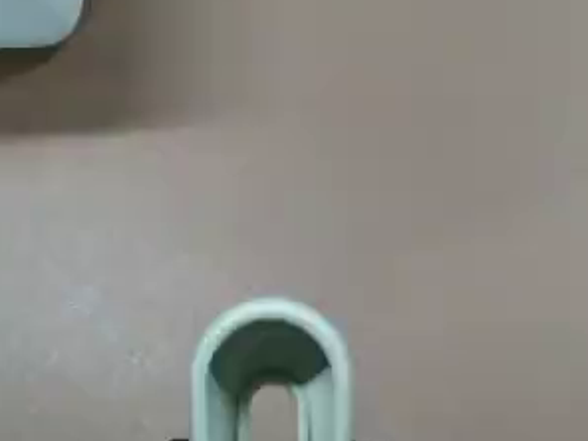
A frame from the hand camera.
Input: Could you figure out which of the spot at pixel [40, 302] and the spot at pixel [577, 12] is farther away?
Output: spot at pixel [577, 12]
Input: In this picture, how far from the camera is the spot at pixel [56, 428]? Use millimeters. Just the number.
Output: 248
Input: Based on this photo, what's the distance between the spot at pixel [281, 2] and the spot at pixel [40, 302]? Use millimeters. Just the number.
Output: 152
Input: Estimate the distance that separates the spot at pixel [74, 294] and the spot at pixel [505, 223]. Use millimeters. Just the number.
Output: 153
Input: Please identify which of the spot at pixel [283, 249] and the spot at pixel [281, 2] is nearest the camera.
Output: spot at pixel [283, 249]
